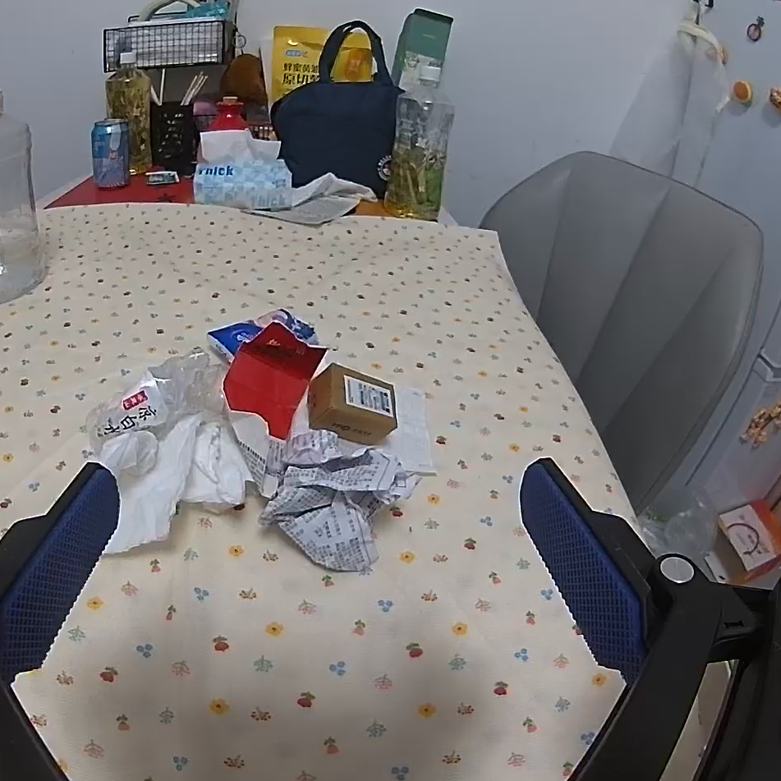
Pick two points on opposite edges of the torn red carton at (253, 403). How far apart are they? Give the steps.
Physical size ≈ 4.4 cm
Endpoints: (224, 393), (293, 417)
Size in the image = √((293 - 224)² + (417 - 393)²) = 73 px
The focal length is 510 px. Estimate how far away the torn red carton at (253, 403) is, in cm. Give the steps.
Depth = focal length · physical size / size in the image = 510 · 4.4 / 73 = 30.7 cm
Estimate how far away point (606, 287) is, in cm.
67.5
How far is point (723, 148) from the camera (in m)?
0.85
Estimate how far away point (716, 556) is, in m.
0.94
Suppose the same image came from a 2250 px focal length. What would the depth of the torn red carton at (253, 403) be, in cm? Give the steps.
Depth = focal length · physical size / size in the image = 2250 · 4.4 / 73 = 135.6 cm
